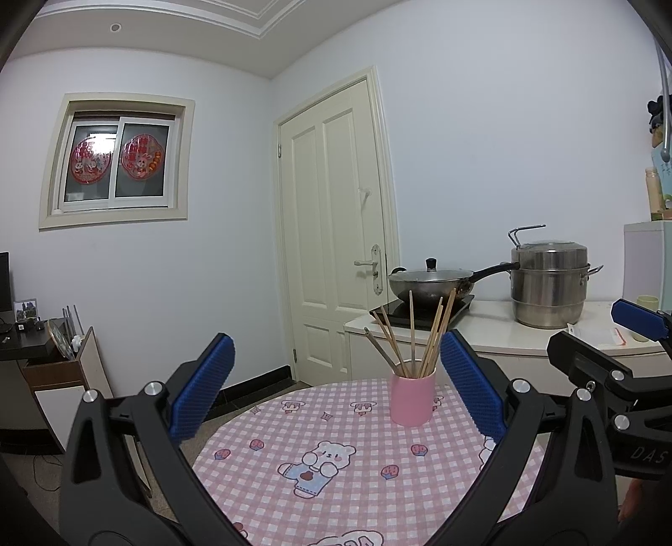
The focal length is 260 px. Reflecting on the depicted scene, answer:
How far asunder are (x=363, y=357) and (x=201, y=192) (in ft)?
4.62

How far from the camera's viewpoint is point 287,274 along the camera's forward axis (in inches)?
72.86

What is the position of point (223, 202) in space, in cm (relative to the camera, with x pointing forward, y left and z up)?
(161.3, 77.5, 38.5)

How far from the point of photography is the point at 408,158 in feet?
3.82

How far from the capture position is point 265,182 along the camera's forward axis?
1.85 metres

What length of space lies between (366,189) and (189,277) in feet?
3.87

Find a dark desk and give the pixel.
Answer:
(21, 347)

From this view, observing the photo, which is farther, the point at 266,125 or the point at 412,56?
the point at 266,125

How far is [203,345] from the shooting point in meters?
1.46

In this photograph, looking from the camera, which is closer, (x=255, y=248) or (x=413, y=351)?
(x=413, y=351)

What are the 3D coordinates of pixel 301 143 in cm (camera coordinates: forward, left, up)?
(166.1, 25.4, 79.8)

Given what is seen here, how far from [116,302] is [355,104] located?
5.915ft

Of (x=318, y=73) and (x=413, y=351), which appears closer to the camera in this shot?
(x=413, y=351)

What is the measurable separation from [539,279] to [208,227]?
172.4 centimetres

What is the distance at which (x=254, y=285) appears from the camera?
1774 mm

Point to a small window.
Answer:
(116, 162)

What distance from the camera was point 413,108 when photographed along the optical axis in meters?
1.11

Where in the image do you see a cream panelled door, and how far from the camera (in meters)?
(336, 231), 1.513 meters

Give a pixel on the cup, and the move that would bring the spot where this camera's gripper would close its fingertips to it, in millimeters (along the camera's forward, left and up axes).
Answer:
(413, 399), offset (257, -129, -207)

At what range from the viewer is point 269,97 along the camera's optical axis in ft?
6.10

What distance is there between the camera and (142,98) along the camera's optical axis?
1.08 meters
